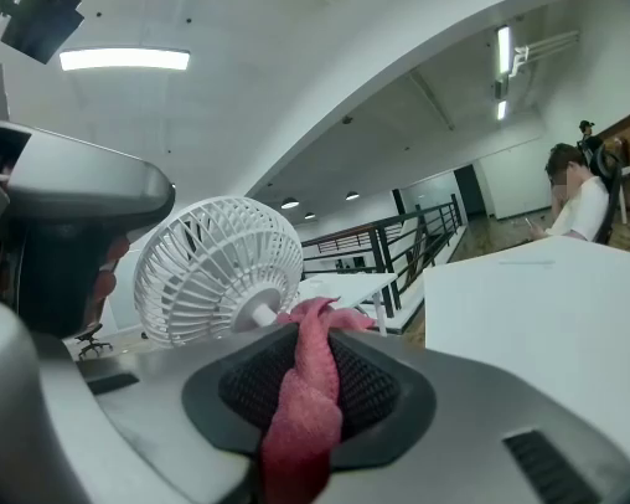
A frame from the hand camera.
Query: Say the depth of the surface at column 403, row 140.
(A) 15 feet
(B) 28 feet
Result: A
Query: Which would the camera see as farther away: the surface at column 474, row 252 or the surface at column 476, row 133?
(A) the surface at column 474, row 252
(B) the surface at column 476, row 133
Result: B
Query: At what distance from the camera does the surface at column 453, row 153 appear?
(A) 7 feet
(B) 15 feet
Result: B
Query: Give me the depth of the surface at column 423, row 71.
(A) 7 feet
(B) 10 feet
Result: A
